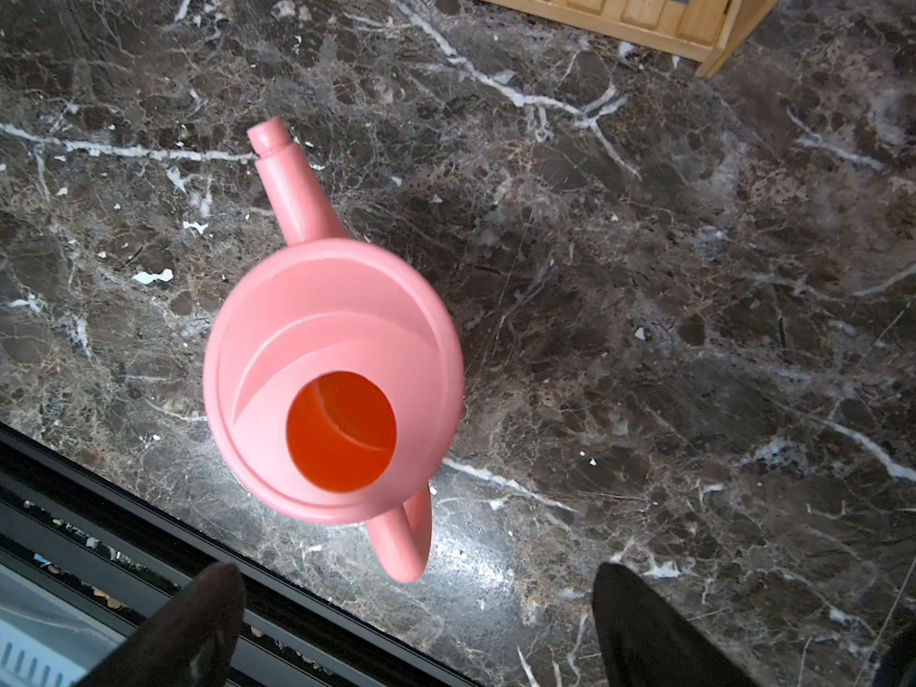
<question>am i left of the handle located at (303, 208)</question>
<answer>no</answer>
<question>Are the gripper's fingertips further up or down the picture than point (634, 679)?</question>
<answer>up</answer>
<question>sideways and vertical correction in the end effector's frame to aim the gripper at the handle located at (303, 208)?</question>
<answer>4.6 cm to the left / 6.7 cm up</answer>
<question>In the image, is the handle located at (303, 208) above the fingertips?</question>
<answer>yes</answer>
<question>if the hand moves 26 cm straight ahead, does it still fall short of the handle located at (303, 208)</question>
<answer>no</answer>
